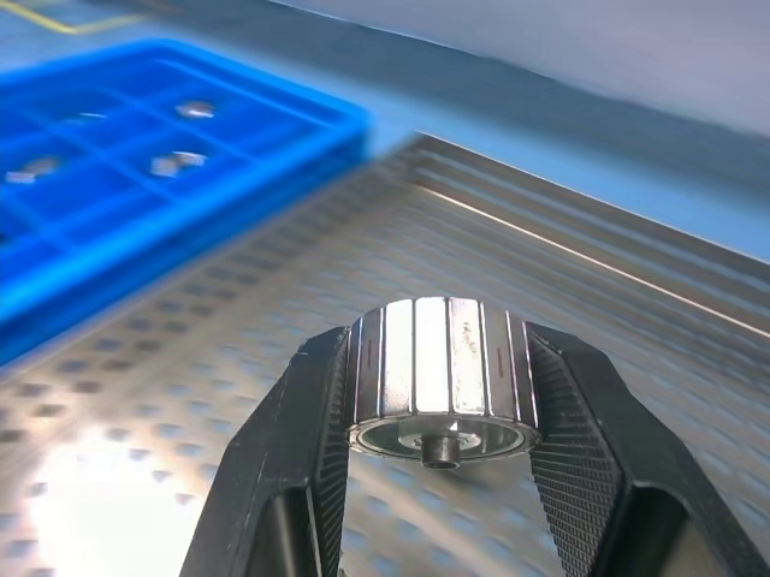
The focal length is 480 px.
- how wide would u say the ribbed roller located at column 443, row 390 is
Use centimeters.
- 3.1 centimetres
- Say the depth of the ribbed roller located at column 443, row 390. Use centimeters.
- 7.5 centimetres
